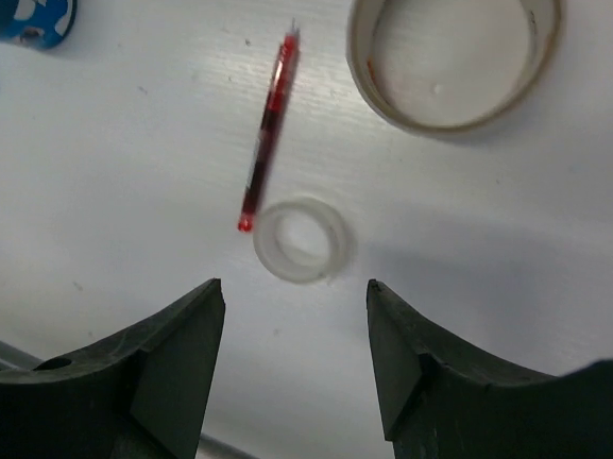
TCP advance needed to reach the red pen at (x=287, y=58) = 143 mm.
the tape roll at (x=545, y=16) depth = 167 mm.
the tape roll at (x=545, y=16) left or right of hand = Right.
